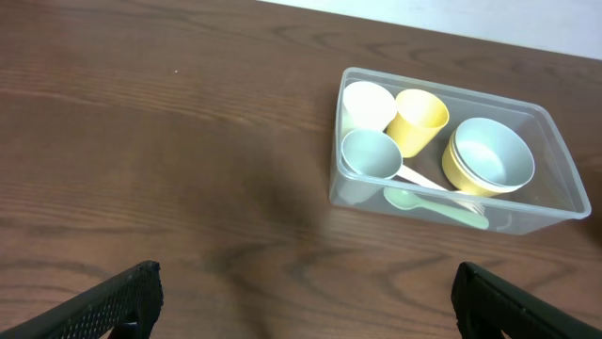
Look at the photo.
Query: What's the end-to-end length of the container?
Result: 32 cm.
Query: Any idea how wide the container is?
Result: The container: about 20 cm.
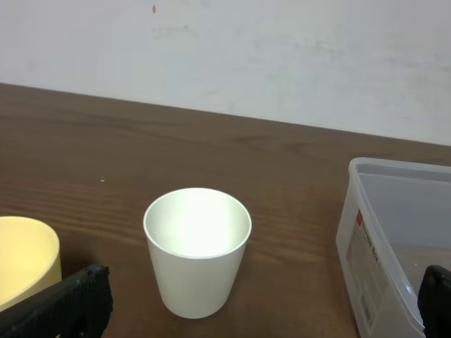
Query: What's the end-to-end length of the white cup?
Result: 10 cm.
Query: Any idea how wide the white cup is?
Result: The white cup: about 7 cm.
